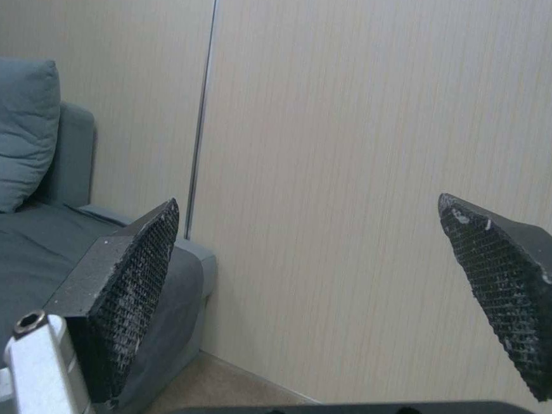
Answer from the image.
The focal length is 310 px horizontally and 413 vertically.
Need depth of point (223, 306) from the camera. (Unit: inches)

41.7 in.

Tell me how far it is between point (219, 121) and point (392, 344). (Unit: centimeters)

74.5 cm.

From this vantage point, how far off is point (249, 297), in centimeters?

102.7 cm.

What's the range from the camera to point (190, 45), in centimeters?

103.4 cm.

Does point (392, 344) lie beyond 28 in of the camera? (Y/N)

Y.

